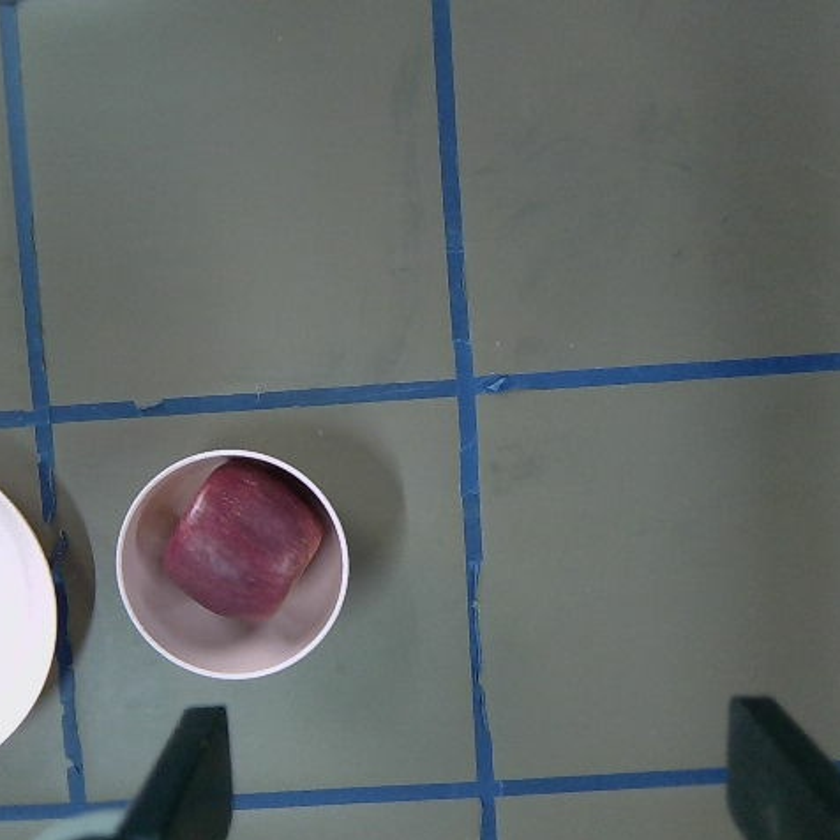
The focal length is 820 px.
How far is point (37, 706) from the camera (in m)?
0.483
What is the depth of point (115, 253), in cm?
46.2
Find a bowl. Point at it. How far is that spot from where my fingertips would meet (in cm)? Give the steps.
Where the fingertips would meet: at (474, 721), depth ≈ 16.0 cm
Bowl: at (203, 643), depth ≈ 44.3 cm
Forward = object depth - fingertip depth = 44.3 - 16.0 = 28.3 cm
Right of the fingertips ≈ -12.5 cm
Down from the fingertips ≈ 5.9 cm
Total distance = sqrt(forward^2 + right^2 + down^2) = sqrt(28.3^2 + (-12.5)^2 + 5.9^2) = 31.5 cm
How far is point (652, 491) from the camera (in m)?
0.465
